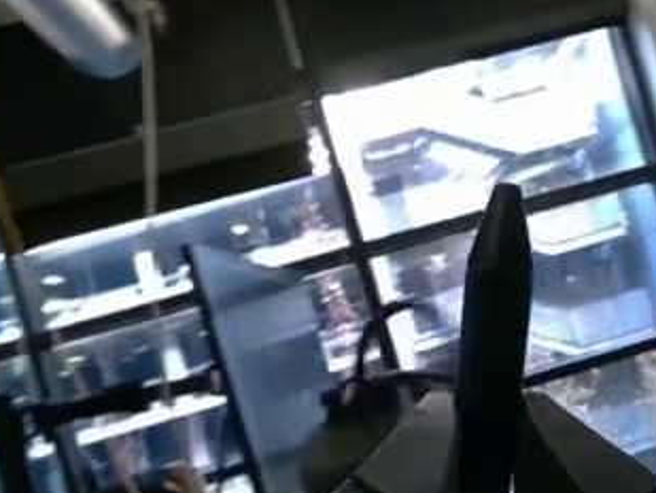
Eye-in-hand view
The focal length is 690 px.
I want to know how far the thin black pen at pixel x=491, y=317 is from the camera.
It's 0.09 m away.
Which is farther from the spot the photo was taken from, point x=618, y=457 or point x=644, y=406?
Point x=644, y=406 lies farther out.
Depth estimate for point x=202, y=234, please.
About 3.64 m.
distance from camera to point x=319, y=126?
3.61 m, roughly.
